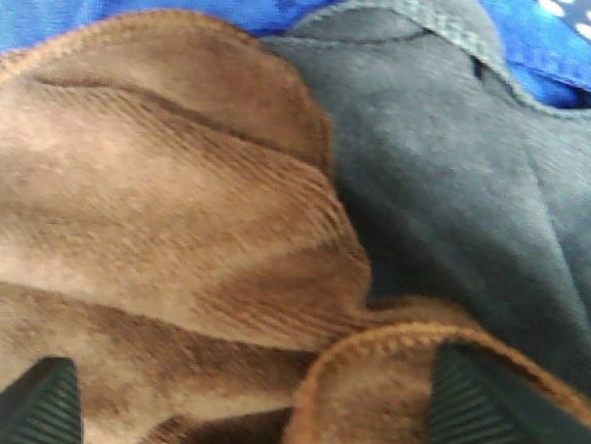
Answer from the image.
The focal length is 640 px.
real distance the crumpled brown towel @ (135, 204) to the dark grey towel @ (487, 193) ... 81 mm
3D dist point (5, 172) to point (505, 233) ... 113 mm
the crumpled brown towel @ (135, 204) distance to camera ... 125 mm
